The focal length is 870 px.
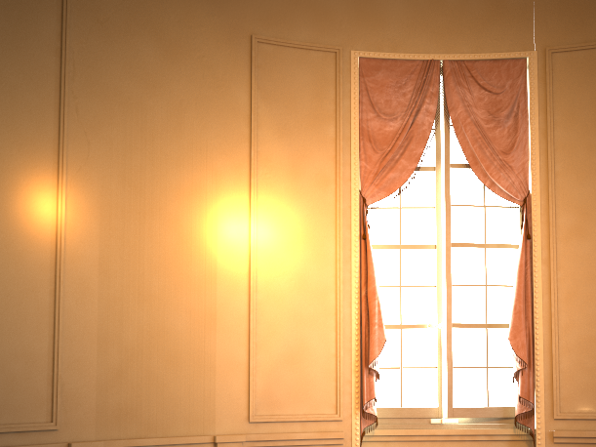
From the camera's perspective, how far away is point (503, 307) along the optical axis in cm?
656

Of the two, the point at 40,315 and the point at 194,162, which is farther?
the point at 194,162

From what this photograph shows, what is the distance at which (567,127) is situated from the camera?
647 centimetres

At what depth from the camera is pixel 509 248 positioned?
21.8ft

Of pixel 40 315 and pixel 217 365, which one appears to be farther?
pixel 217 365

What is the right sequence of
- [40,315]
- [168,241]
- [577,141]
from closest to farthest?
[40,315] → [168,241] → [577,141]

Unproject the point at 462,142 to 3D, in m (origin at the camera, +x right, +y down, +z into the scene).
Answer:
(1.27, -0.62, 6.65)

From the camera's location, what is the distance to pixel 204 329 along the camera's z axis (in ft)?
19.8

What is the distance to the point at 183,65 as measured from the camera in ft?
20.6

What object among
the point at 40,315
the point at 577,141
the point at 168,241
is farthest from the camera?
the point at 577,141

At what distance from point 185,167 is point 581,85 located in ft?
9.85

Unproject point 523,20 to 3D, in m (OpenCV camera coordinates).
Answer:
(1.74, -1.56, 6.72)

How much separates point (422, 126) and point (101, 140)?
2380 millimetres

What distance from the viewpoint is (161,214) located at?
6.02 metres

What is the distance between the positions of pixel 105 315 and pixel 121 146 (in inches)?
44.3

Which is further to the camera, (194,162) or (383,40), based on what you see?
(383,40)

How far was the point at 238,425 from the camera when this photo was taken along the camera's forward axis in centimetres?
602

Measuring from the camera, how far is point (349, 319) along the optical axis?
251 inches

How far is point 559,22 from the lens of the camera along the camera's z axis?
21.8 ft

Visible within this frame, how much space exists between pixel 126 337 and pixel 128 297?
263mm

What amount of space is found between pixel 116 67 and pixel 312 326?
222 centimetres

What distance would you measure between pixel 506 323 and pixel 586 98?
1.80 meters

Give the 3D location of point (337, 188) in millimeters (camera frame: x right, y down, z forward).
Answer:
(295, -256, 6527)
